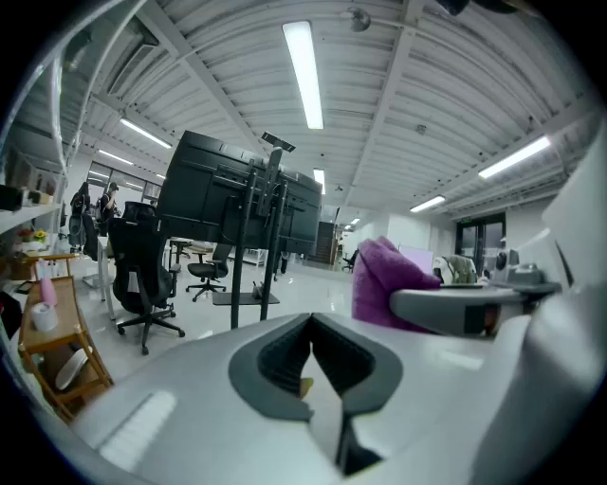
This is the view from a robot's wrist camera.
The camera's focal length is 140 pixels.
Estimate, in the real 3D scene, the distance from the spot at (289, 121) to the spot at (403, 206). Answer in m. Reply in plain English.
3.80 m
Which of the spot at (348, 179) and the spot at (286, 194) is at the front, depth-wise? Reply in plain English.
the spot at (286, 194)
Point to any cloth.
(384, 279)
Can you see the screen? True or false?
true
